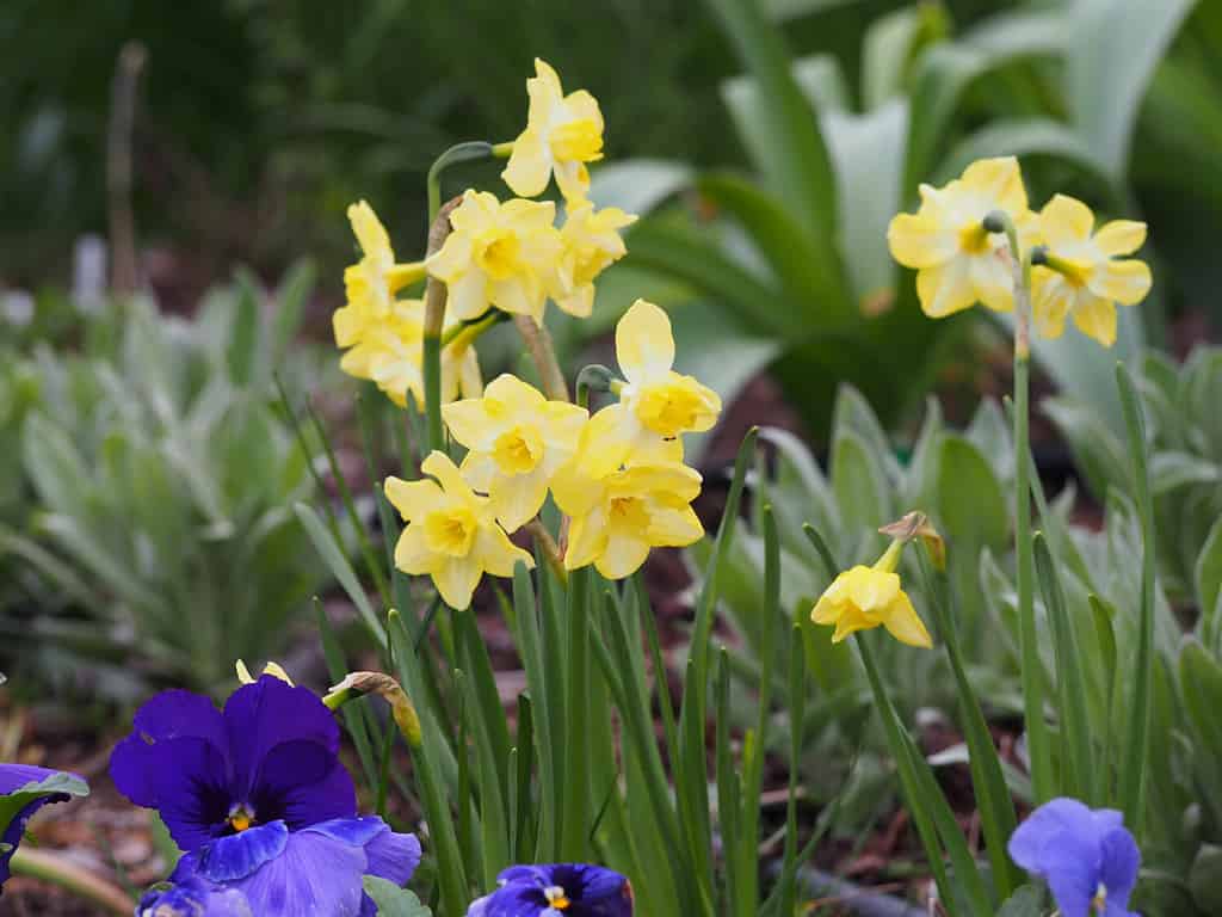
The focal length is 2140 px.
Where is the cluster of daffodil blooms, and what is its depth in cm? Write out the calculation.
Pixel: (513, 416)
Opposite edges: (536, 63), (557, 562)
Size in the image = √((557 - 536)² + (562 - 63)²) = 499 px
True size ≈ 11.7 cm
Distance from the camera = focal length · true size / size in the image = 2140 · 11.7 / 499 = 50.2 cm
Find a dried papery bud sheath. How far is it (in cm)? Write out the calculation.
Pixel: (384, 693)
Opposite edges: (341, 681), (419, 721)
Size in the image = √((419 - 341)² + (721 - 681)²) = 88 px
True size ≈ 2.1 cm
Distance from the camera = focal length · true size / size in the image = 2140 · 2.1 / 88 = 51.1 cm
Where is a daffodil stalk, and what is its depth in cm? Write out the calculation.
Pixel: (1023, 523)
Opposite edges: (1004, 210), (1037, 802)
Size in the image = √((1037 - 1004)² + (802 - 210)²) = 593 px
True size ≈ 14.9 cm
Distance from the camera = focal length · true size / size in the image = 2140 · 14.9 / 593 = 53.8 cm
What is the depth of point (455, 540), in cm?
50.6
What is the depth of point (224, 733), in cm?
51.3
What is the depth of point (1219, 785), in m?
0.632
